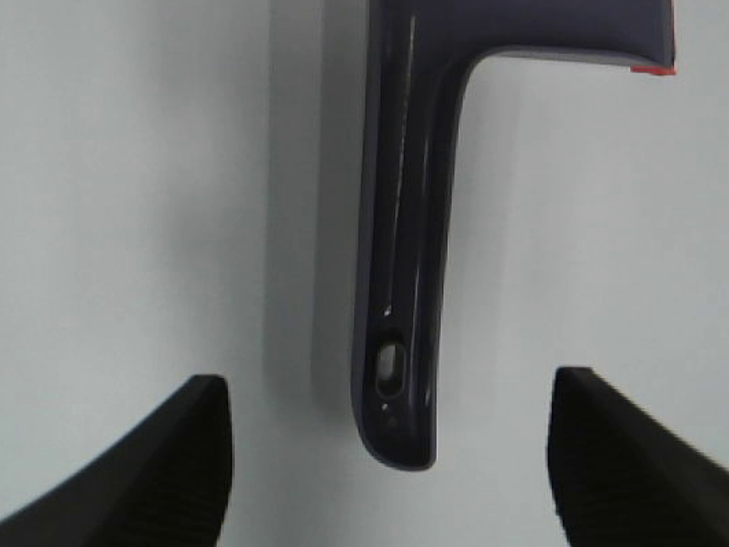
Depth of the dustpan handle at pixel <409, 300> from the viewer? about 254 mm
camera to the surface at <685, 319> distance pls about 292 mm
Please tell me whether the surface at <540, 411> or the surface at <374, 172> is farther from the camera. the surface at <540, 411>
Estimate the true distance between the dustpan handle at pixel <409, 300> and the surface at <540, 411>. about 78 mm
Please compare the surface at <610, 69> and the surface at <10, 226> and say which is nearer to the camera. the surface at <10, 226>
